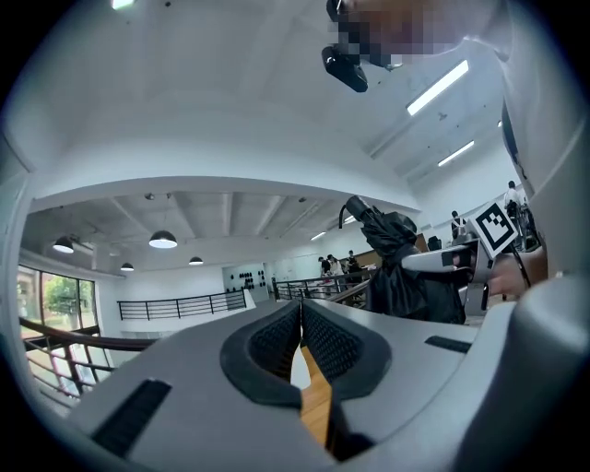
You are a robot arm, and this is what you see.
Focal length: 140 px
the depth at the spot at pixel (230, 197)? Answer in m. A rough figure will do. 3.73 m
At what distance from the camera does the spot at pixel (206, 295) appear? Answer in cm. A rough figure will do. 523 cm
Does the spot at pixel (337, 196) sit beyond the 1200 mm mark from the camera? yep
